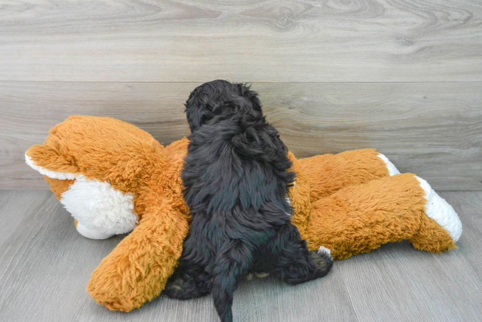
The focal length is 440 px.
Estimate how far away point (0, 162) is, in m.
0.785
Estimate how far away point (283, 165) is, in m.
0.572
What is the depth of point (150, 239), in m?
0.546
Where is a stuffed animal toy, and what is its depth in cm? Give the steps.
Location: (158, 210)
Edge pixels: (52, 190), (456, 216)
Apparent size = sqrt((456 - 52)^2 + (216 - 190)^2) = 405 px
Physical size ≈ 56.0 cm
Depth = focal length * physical size / apparent size = 440 * 56.0 / 405 = 60.8 cm
